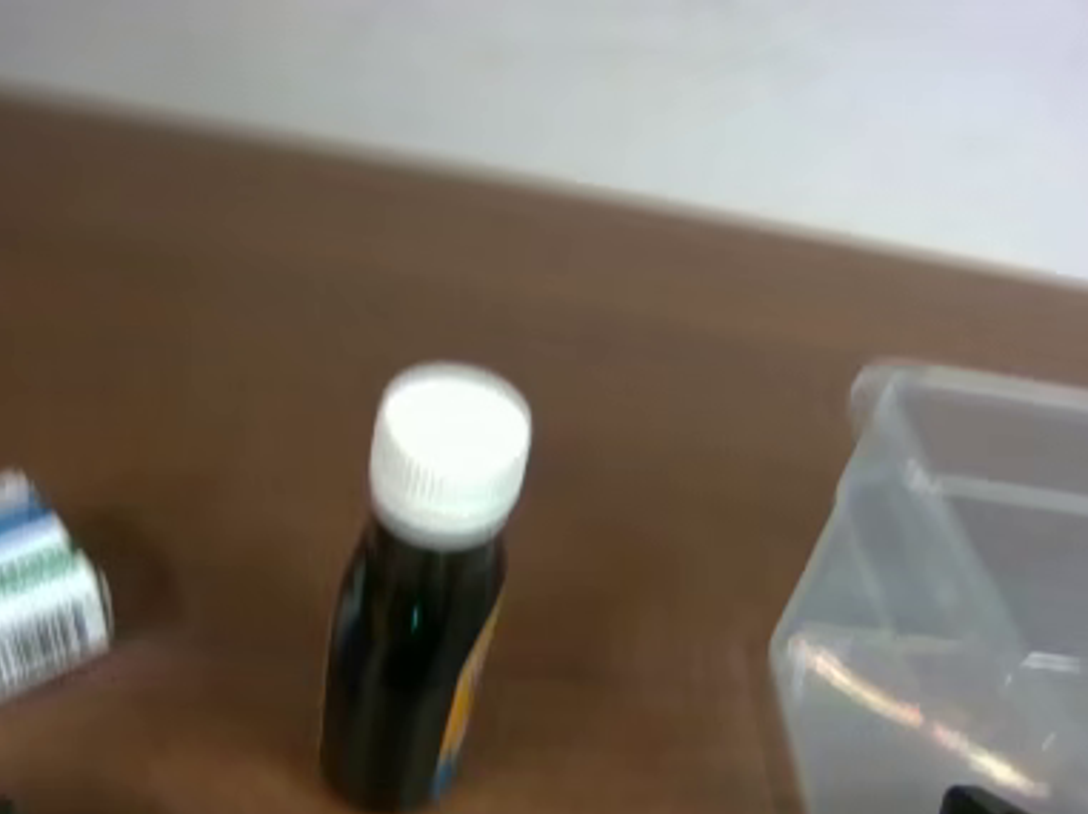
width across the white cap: 0.029 m
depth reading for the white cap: 0.175 m
